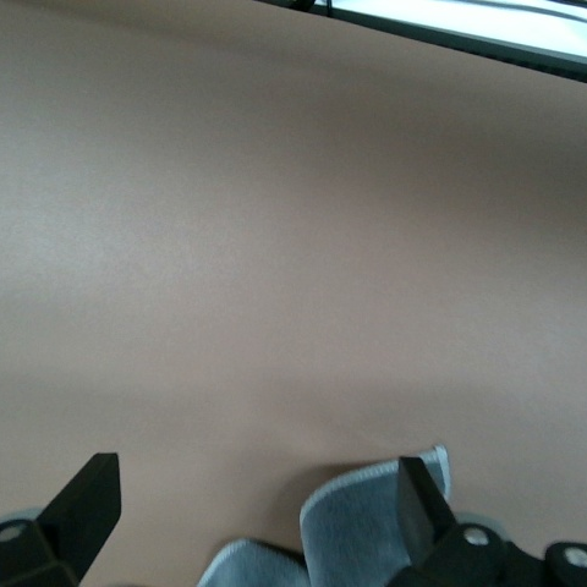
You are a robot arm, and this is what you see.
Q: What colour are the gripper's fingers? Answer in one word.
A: Black
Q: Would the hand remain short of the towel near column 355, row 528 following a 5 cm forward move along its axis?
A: yes
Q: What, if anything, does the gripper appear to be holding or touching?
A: The right finger overlaps a piece of soft cloth and may be touching it, but no firm grip is visible.
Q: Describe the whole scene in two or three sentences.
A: A plain beige surface fills most of the view, with a bright, dark-edged area at the top right. At the bottom, two black gripper fingers reach in, and a blue-grey cloth with a paler edge lies between them and partly behind the right one.
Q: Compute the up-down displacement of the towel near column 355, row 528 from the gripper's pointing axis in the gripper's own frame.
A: 9.9 cm down
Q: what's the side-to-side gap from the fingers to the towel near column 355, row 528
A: 5.0 cm right
